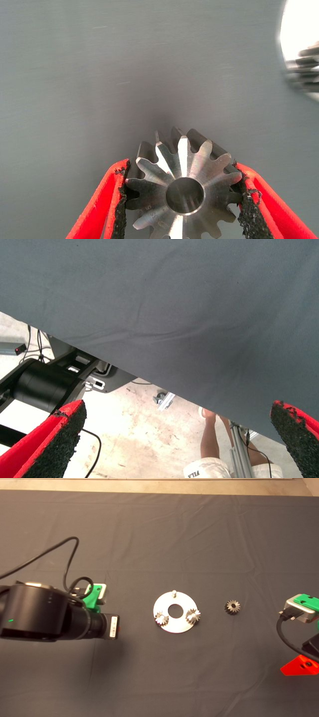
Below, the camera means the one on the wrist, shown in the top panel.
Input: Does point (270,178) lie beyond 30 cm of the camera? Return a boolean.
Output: false
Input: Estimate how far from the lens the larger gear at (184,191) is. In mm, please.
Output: about 78 mm
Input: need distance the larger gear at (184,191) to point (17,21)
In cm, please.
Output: about 17.1 cm
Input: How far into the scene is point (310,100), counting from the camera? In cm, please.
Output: about 18.5 cm
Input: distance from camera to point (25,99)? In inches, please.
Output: about 6.1 in
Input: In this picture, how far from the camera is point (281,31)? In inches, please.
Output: about 6.7 in
